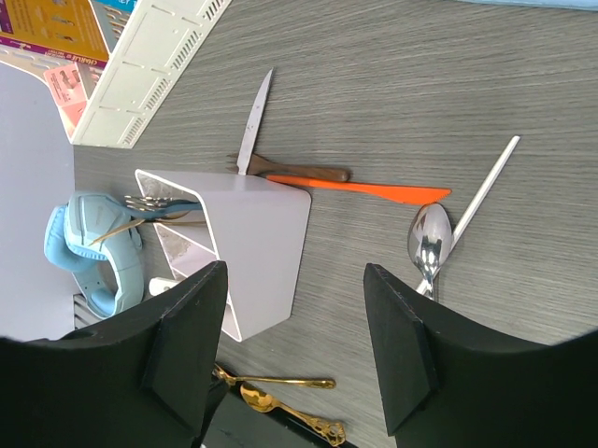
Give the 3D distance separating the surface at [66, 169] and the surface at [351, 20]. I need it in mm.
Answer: ~664 mm
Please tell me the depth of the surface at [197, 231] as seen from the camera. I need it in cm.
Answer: About 31.5 cm from the camera.
